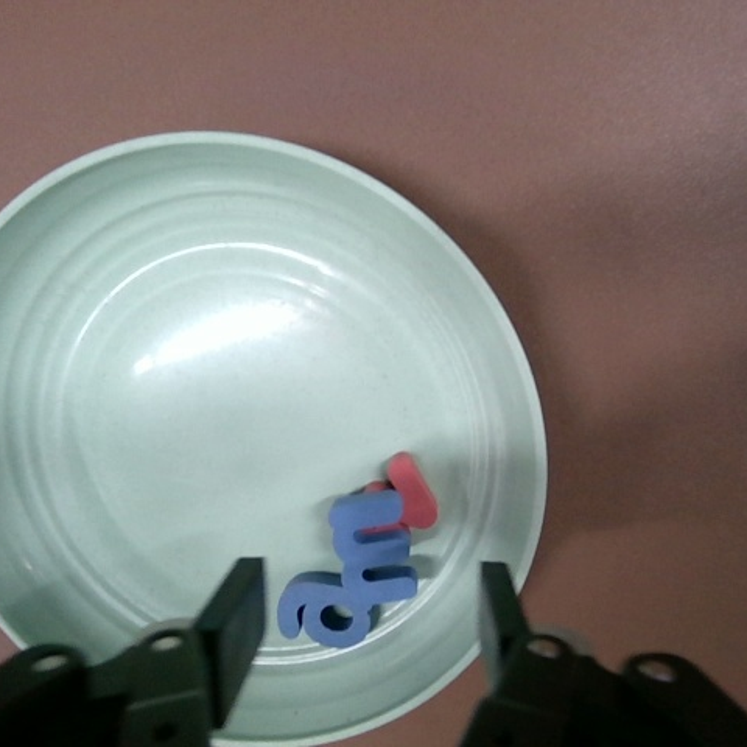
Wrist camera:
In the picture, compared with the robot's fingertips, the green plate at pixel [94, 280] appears higher.
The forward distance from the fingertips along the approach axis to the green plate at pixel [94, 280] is 1.7 in.
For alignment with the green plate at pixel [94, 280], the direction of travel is left.
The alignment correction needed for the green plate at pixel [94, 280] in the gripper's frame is 3.7 in left and 3.6 in up.
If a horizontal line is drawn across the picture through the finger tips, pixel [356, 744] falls below it.
